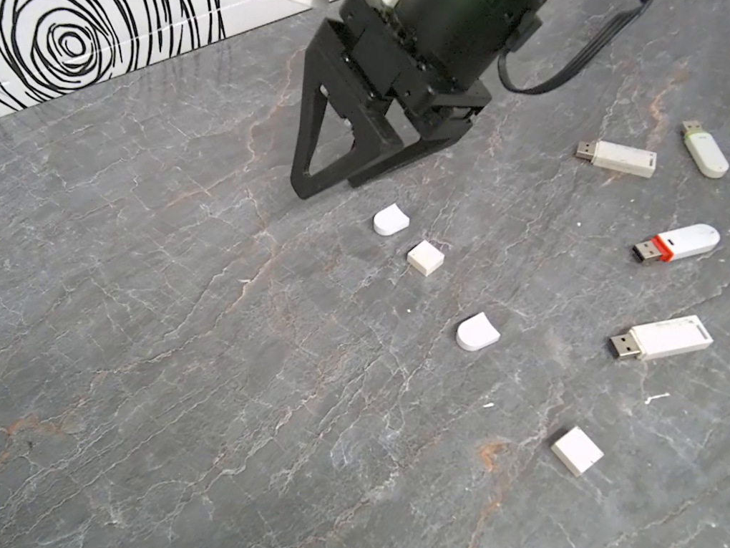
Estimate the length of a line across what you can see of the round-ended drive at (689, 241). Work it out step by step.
Actual size: about 5.7 cm
Edge pixels: (636, 254), (719, 234)
Apparent size = sqrt((719 - 636)^2 + (254 - 234)^2) = 85 px
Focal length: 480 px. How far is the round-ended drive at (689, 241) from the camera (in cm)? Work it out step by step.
Depth = focal length * actual size / apparent size = 480 * 5.7 / 85 = 32.2 cm
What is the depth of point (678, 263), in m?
0.309
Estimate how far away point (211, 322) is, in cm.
29.8
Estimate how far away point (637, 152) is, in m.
0.352
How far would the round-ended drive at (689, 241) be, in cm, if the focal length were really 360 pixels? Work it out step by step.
Depth = focal length * actual size / apparent size = 360 * 5.7 / 85 = 24.1 cm
